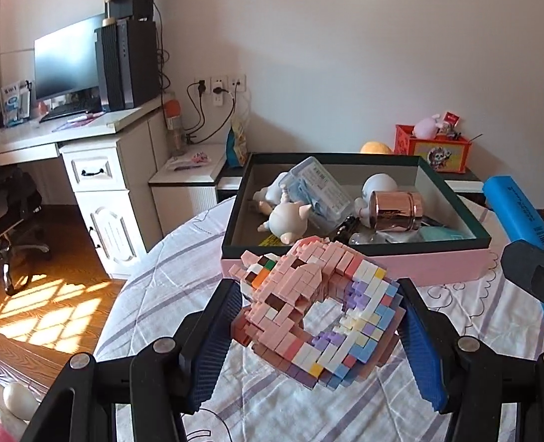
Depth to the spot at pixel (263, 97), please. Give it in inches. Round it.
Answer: 53 in
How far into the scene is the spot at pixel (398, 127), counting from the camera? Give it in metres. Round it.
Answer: 1.31 m
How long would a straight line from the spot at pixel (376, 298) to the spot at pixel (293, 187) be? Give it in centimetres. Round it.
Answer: 27 cm
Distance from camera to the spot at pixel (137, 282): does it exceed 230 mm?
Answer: yes
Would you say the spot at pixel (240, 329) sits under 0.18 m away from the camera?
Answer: yes
